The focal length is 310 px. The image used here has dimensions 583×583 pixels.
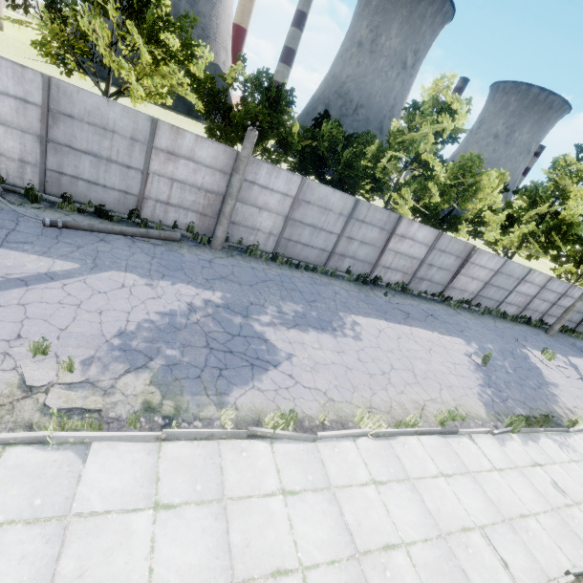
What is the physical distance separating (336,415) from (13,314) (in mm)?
7087

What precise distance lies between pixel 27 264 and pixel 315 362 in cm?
767

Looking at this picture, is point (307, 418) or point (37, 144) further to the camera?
point (37, 144)

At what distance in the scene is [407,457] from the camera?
6.94 m

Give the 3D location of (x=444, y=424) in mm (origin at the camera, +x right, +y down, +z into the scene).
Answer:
(4139, 3596, 8298)

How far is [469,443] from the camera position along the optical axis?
27.0 feet

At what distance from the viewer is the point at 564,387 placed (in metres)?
14.7

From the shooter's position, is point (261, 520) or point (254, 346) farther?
point (254, 346)

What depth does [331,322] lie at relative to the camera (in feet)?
36.0

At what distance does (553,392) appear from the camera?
44.8 ft

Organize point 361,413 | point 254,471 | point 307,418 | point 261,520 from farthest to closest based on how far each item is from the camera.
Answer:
point 361,413 → point 307,418 → point 254,471 → point 261,520

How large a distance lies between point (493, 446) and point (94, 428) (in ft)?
31.6

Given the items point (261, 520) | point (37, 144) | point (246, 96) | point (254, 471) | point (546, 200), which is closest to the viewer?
point (261, 520)

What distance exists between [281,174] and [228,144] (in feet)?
14.4

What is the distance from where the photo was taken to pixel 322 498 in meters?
5.35

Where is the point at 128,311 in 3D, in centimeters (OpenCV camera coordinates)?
(-394, 47, 739)

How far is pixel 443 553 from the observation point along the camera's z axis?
537cm

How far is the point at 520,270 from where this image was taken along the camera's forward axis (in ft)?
66.2

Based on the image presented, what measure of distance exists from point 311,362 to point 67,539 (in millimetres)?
5905

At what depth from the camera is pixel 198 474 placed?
4869 mm

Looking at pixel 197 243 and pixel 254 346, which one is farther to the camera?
pixel 197 243

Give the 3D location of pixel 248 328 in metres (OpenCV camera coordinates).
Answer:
(-1.21, 1.05, 8.73)

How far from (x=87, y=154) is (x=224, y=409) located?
10.1 meters
